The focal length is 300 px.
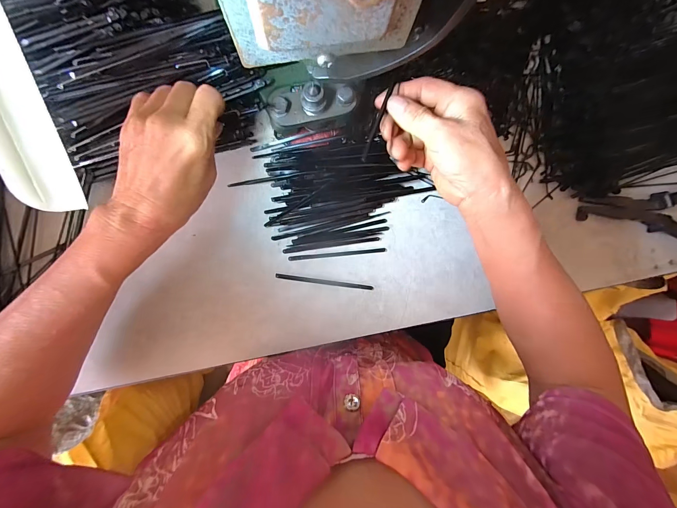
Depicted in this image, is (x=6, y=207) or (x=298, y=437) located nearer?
(x=298, y=437)

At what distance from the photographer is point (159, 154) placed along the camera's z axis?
20.1 centimetres

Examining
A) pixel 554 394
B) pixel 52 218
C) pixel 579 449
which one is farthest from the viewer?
pixel 52 218

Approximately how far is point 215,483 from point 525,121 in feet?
1.361

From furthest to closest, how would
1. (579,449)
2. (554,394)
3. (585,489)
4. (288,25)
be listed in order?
(554,394), (579,449), (585,489), (288,25)

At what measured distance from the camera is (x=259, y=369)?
0.252 meters

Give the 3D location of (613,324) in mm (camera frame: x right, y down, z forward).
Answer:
(475, 121, 515)

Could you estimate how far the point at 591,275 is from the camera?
1.091 ft

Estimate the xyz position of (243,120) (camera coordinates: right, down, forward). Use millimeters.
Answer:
(-94, -132, 296)

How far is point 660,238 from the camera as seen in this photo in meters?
0.333

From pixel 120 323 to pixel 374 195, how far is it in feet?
0.911

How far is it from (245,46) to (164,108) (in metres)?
0.094

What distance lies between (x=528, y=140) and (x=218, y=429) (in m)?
0.395

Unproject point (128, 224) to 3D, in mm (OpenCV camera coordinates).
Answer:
(-144, -21, 205)

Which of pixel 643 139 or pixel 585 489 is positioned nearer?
pixel 585 489

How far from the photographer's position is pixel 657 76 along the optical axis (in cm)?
29.8

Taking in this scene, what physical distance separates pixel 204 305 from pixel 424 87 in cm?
28.4

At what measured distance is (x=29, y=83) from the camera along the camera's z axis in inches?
3.81

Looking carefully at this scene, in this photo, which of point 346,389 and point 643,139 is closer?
point 346,389

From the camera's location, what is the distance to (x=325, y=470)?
0.577 feet

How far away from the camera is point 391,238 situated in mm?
316

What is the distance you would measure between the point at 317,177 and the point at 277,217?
5.8cm

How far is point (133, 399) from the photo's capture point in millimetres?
770
